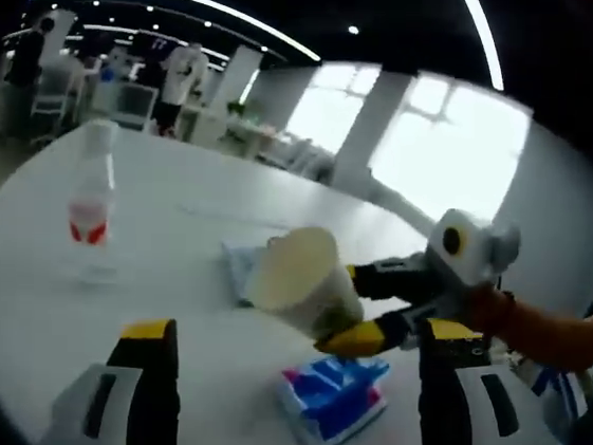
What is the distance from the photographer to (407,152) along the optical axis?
8.147 ft

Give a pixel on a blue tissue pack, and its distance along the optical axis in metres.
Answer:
(332,400), 0.166 metres

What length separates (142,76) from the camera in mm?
1487

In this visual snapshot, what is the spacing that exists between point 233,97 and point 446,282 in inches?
219.28

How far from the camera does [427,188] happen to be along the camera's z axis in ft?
7.399

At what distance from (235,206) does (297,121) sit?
417.6cm

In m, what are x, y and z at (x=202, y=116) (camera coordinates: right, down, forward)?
(-1.223, -1.387, 2.517)

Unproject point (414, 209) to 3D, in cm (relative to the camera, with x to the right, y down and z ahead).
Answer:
(134.3, -15.1, 229.9)

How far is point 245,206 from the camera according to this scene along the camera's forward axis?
1.854 ft

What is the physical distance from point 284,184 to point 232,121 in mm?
2414

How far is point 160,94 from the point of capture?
5.808ft

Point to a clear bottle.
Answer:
(92, 197)

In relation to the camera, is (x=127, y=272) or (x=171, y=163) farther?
(x=171, y=163)

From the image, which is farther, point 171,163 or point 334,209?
point 334,209

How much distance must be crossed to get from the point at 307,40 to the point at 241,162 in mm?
4485

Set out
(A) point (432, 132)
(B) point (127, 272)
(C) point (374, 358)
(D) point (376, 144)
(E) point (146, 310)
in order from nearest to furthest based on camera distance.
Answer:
(E) point (146, 310), (B) point (127, 272), (C) point (374, 358), (A) point (432, 132), (D) point (376, 144)

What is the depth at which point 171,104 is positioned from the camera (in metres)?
1.917

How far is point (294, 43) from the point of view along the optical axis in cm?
331.6

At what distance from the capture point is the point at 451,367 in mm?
59
